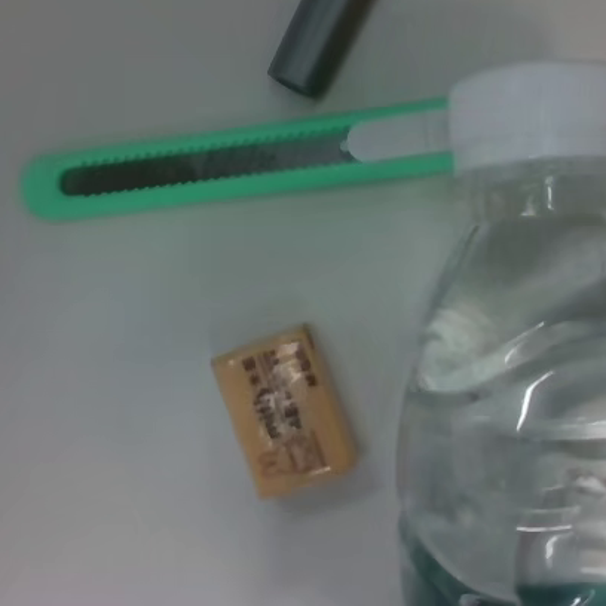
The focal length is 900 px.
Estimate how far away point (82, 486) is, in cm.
20.3
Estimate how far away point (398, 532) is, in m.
0.189
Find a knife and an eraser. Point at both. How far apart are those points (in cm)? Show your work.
Knife: at (235, 164), depth ≈ 19.9 cm
Eraser: at (287, 409), depth ≈ 18.8 cm
Gap across the image ≈ 5.4 cm
Depth gap = 19.9 - 18.8 = 1.1 cm
Distance = √(gap across the image² + depth gap²) = √(5.4² + 1.1²) = 5.5 cm
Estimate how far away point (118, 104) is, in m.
0.207
